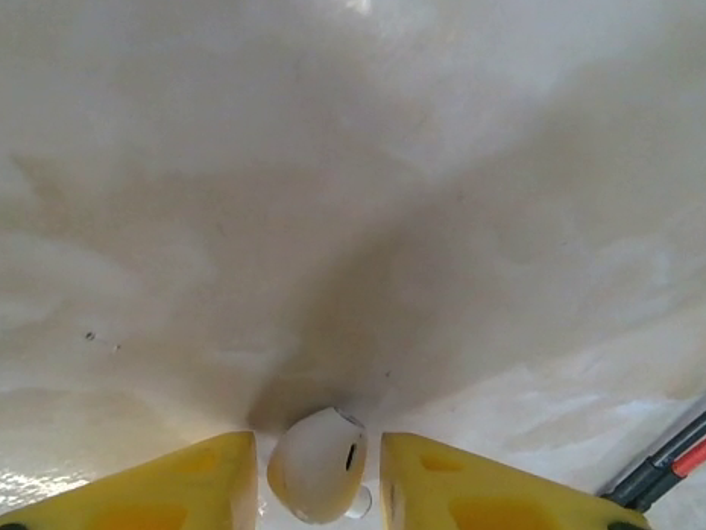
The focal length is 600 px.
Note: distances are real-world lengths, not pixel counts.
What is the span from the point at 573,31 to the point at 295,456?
6.6 centimetres

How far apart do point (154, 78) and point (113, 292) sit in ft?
0.086

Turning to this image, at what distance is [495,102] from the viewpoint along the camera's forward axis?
0.065 meters

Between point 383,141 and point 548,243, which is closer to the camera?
point 383,141

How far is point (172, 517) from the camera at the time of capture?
2.79 inches

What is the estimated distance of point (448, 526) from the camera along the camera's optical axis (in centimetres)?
6.6

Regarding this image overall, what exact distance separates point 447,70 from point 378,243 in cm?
2.3

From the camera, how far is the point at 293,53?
0.054 m

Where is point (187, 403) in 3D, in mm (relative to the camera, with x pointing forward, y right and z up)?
(83, -23, -19)

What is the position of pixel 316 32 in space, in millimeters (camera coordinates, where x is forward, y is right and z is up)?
(53, -3, 21)

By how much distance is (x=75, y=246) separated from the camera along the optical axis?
0.060m

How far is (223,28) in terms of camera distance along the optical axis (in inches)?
1.97

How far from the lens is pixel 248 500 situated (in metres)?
0.086

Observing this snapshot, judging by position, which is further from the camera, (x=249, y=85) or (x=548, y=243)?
(x=548, y=243)

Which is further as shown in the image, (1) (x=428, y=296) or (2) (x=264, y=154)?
(1) (x=428, y=296)

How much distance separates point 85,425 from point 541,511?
0.059m

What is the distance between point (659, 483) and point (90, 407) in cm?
13.4

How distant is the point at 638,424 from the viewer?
5.43 inches

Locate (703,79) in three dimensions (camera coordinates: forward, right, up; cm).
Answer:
(7.3, 4.2, 2.2)

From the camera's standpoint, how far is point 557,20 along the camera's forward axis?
0.060 meters
